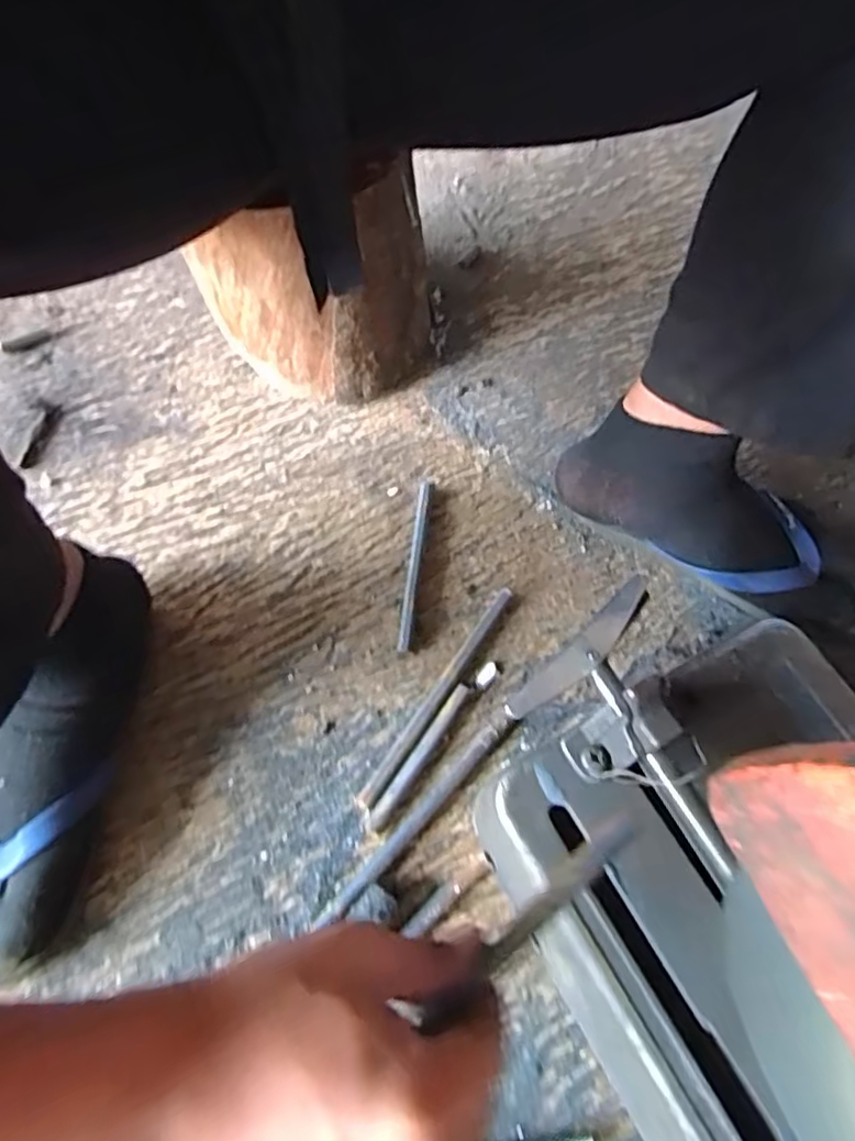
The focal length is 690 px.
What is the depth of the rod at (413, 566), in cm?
55.6
